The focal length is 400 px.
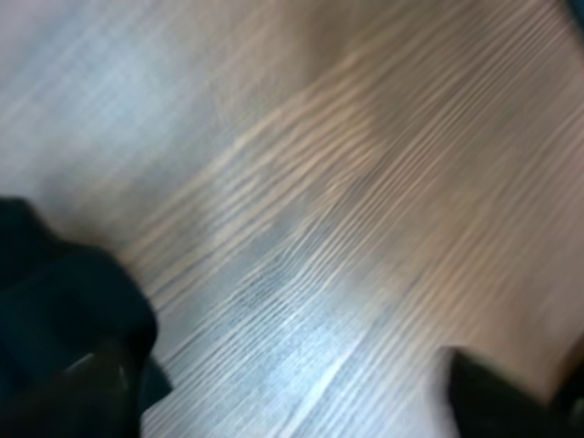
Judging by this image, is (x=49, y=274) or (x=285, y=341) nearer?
(x=49, y=274)

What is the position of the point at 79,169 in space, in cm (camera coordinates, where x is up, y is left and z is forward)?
(2.7, 11.6, 21.4)

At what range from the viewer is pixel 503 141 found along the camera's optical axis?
317mm

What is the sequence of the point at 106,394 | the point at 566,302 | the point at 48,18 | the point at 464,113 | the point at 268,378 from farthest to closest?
the point at 566,302
the point at 464,113
the point at 268,378
the point at 48,18
the point at 106,394

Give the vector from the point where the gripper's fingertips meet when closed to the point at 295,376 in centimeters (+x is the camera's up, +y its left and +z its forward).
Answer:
(-7.6, -0.4, 18.0)

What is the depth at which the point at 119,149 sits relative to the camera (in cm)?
22.0

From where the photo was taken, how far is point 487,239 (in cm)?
32.3

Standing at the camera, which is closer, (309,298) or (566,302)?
(309,298)

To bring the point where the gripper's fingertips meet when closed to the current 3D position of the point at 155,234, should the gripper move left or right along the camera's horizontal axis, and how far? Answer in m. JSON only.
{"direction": "left", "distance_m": 0.078}

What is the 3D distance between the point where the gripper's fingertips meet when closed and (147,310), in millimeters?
163

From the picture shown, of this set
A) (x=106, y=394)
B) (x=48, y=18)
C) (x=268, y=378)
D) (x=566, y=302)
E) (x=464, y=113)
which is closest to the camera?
(x=106, y=394)

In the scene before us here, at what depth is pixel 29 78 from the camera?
0.201 metres

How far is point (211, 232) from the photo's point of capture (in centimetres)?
24.3

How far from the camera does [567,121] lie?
1.114 ft

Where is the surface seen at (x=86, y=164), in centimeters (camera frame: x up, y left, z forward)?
(3.0, 11.3, 21.5)

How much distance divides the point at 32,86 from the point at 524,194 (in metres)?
0.358

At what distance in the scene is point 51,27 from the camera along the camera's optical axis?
0.202 m

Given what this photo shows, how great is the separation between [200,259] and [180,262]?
1.2 cm

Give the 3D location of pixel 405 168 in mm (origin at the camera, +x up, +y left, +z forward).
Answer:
(37, -82, 287)

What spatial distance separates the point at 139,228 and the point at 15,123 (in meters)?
0.082

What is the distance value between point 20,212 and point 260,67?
15.8 centimetres

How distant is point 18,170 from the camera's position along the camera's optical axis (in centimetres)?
20.4

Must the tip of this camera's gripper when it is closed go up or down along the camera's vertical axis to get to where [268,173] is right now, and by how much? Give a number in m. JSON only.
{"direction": "up", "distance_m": 0.063}

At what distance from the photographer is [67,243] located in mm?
215

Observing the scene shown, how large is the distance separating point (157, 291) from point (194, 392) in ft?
0.234

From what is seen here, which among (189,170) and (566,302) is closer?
(189,170)

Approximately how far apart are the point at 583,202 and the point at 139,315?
383mm
